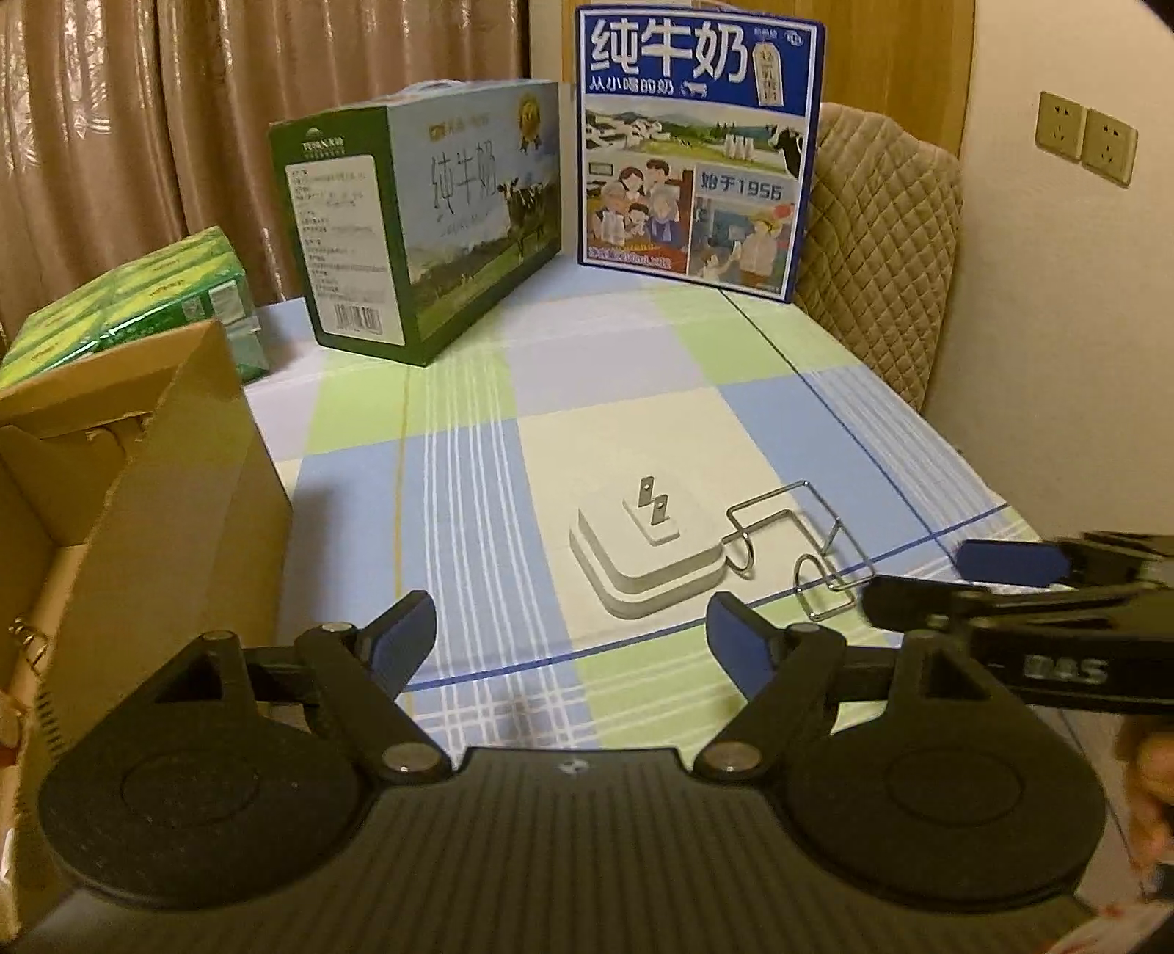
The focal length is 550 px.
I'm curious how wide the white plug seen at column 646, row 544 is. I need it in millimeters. Approximately 64 mm.
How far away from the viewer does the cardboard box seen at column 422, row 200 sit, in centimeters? Close to 34.4 cm.
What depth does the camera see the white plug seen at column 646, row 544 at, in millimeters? 244 mm or so.
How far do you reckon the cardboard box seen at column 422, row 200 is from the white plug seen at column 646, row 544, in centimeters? Roughly 28.1 cm in a straight line.
